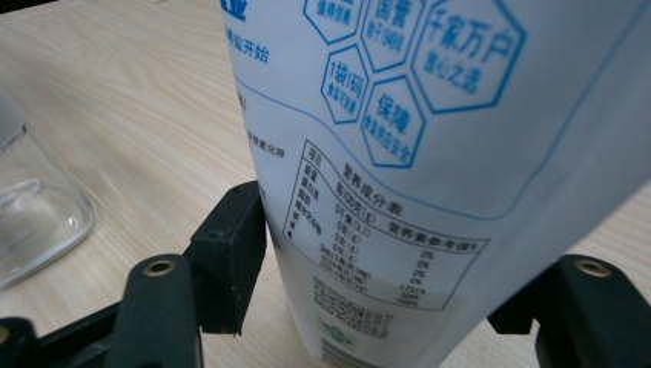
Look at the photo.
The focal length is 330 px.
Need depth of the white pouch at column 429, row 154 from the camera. 0.04 metres.
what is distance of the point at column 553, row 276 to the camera 0.06 metres.
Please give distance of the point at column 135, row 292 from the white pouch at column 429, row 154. 0.05 metres.
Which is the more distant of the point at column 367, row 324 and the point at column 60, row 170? The point at column 60, row 170.
